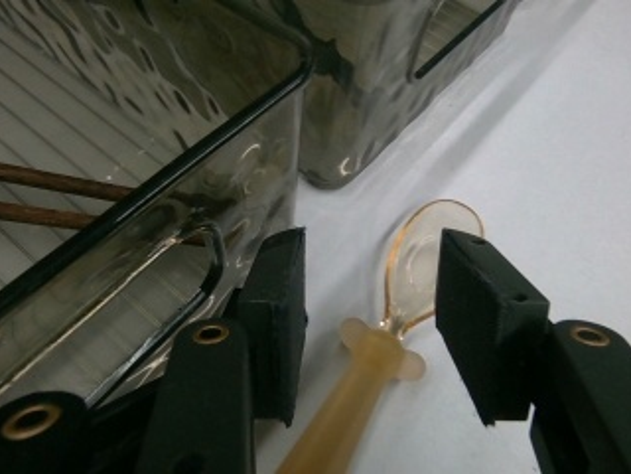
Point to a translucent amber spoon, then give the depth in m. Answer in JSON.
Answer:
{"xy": [381, 350], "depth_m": 0.127}

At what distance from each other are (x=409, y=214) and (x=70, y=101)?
14.0 cm

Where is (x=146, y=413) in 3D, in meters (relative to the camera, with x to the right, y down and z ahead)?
(-0.024, 0.026, 0.063)

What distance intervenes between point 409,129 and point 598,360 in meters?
0.139

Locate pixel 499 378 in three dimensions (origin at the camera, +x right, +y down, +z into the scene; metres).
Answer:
(0.032, 0.024, 0.072)

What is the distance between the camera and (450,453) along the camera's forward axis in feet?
0.400

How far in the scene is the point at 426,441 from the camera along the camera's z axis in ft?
0.403

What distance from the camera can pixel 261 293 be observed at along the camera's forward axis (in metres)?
0.073

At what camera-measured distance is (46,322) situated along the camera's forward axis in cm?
6.4

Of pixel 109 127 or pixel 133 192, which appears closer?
pixel 133 192

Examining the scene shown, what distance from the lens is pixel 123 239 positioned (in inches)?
2.64

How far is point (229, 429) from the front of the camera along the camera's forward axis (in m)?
0.051

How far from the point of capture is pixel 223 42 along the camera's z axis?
0.327ft

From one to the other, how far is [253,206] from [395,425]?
7.7cm

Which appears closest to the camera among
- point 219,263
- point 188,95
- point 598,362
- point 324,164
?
point 598,362

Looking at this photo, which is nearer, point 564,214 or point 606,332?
point 606,332

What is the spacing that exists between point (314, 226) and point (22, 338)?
0.104m

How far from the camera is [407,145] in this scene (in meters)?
0.179
